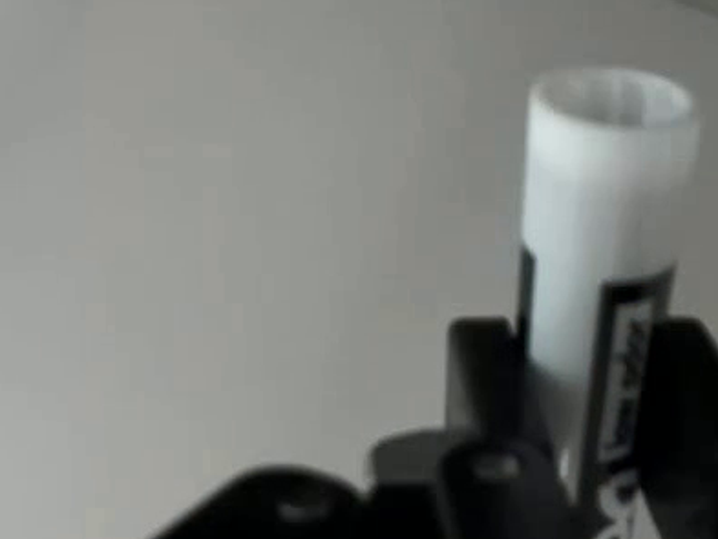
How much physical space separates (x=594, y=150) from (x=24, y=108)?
19.3 cm

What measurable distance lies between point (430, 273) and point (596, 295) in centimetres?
14.2

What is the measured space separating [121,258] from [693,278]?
12.6 cm

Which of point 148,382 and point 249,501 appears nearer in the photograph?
point 249,501

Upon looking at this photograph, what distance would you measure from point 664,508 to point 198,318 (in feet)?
0.468

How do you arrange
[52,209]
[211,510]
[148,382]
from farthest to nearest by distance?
[52,209]
[148,382]
[211,510]

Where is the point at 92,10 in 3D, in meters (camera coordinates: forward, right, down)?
(0.331, -0.066, -0.064)

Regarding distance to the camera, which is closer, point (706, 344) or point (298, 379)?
point (706, 344)

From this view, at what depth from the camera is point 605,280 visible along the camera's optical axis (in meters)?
0.150

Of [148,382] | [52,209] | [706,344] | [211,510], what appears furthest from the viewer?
[52,209]

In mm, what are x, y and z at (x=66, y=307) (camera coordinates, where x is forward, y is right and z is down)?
(272, -60, 8)

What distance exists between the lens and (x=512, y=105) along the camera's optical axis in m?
0.330

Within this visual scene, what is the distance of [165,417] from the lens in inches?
10.18

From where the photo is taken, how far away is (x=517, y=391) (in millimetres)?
147

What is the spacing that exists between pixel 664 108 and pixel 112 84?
0.631 feet

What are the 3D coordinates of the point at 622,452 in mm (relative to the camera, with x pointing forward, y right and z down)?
(161, 31, 22)

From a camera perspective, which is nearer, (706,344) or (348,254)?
(706,344)

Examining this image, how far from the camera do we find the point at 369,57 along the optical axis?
334mm

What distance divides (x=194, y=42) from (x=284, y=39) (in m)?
0.022

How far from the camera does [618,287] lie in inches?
5.92

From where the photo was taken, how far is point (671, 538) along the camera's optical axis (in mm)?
148

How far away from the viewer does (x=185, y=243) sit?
0.287 meters

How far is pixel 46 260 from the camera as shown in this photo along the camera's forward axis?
27.9 centimetres
